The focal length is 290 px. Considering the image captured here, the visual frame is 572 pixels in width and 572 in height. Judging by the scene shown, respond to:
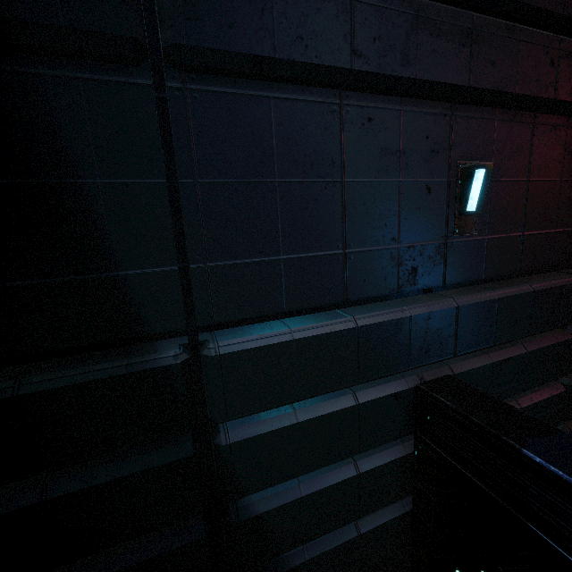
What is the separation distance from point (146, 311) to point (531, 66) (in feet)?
16.8

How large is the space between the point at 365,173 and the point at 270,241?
130 centimetres

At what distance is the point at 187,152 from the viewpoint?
2471mm

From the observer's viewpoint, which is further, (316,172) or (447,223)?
(447,223)

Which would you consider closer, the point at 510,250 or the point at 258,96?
the point at 258,96

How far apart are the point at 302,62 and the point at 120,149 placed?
5.62 ft

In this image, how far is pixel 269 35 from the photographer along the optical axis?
2354 mm

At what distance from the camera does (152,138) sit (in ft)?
7.76

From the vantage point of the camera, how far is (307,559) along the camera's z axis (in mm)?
3445

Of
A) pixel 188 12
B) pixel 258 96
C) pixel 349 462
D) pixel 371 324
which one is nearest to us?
pixel 188 12

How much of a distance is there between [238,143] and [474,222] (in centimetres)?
319

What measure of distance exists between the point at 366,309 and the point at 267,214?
1643 mm

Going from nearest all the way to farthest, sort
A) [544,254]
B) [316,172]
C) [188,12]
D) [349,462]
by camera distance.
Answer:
[188,12] < [316,172] < [349,462] < [544,254]

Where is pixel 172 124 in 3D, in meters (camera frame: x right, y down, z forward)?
(-0.95, -1.35, 2.40)

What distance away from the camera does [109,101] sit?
2.22 meters

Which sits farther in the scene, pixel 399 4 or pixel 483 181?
pixel 483 181

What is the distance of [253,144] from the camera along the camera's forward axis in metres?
2.65

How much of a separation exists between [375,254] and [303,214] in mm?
1020

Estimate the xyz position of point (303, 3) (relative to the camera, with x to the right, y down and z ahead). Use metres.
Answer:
(0.15, -2.38, 2.40)

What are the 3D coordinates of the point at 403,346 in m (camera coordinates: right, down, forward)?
(1.41, 0.72, 3.43)

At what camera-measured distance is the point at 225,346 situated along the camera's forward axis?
2701 mm

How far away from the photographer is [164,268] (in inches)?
101

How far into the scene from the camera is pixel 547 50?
136 inches
